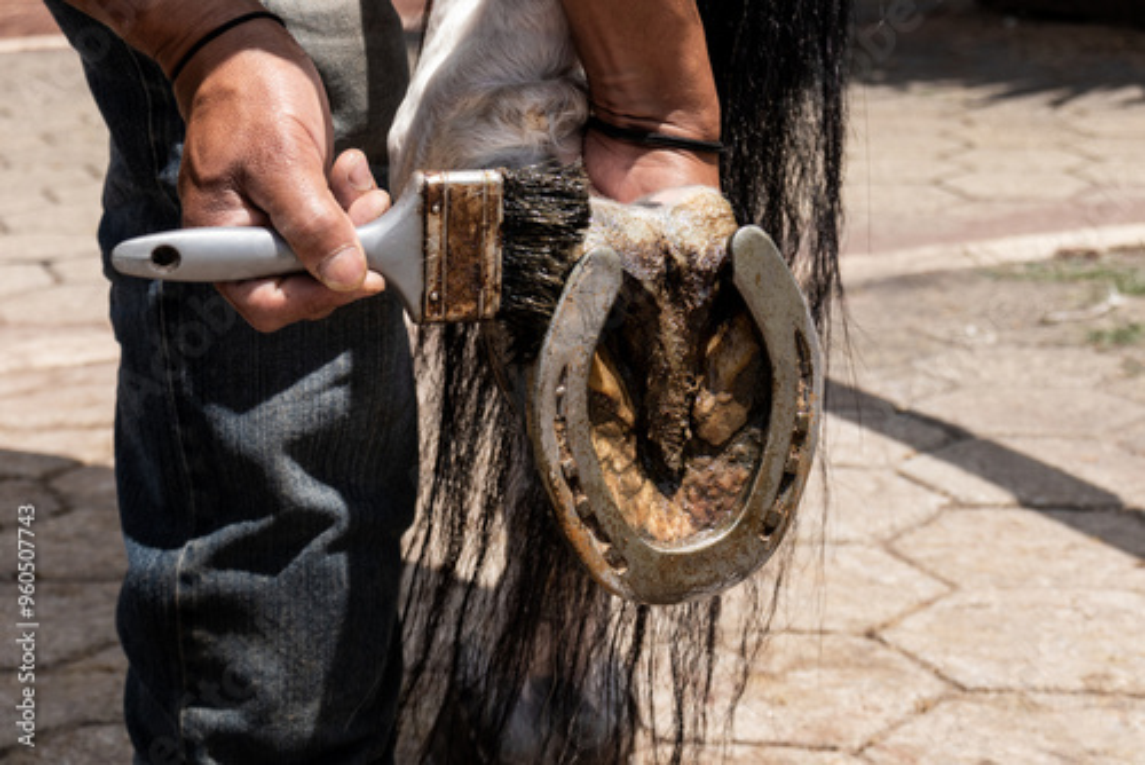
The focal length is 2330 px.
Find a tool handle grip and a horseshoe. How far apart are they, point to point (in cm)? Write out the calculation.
Tool handle grip: at (278, 255), depth ≈ 87.5 cm
Horseshoe: at (582, 461), depth ≈ 91.6 cm
Difference across the image ≈ 13.9 cm
Depth difference = 91.6 - 87.5 = 4.1 cm
Distance = √(difference across the image² + depth difference²) = √(13.9² + 4.1²) = 14.5 cm
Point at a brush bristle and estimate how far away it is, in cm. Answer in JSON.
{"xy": [539, 248], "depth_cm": 91.3}
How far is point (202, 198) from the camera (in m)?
0.888
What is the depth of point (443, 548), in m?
1.158
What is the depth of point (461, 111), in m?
0.969
